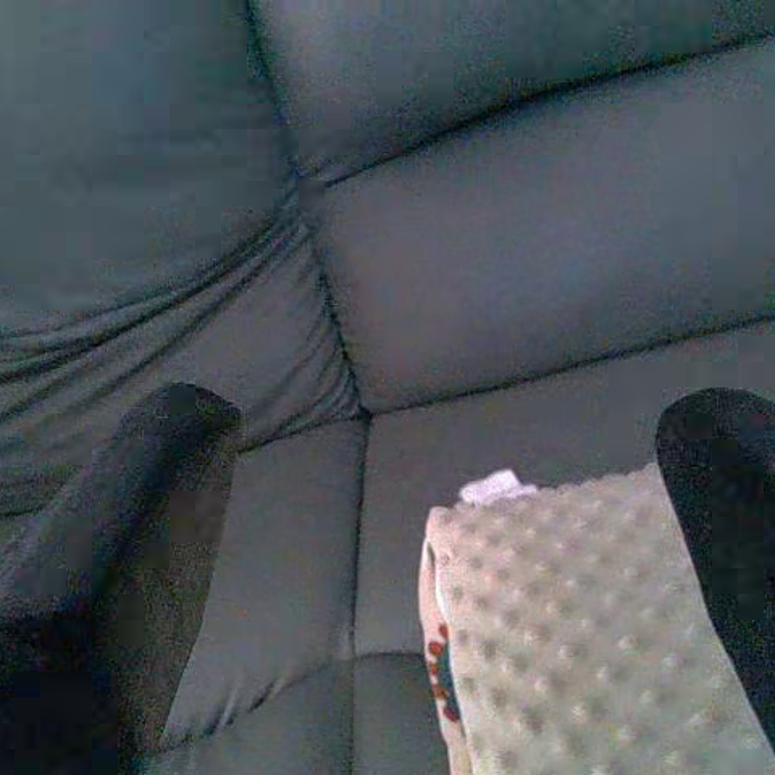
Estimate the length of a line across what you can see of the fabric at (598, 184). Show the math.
True size: about 24.8 cm
Edge pixels: (572, 91), (644, 344)
Size in the image = sqrt((644 - 572)^2 + (344 - 91)^2) = 263 px
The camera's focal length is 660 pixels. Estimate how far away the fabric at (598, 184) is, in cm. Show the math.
Distance from the camera = focal length * true size / size in the image = 660 * 24.8 / 263 = 62.2 cm
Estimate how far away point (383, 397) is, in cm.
66.8
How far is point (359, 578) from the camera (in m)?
0.483
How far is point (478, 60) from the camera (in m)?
0.589
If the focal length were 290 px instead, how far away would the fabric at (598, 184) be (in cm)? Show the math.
Distance from the camera = focal length * true size / size in the image = 290 * 24.8 / 263 = 27.3 cm
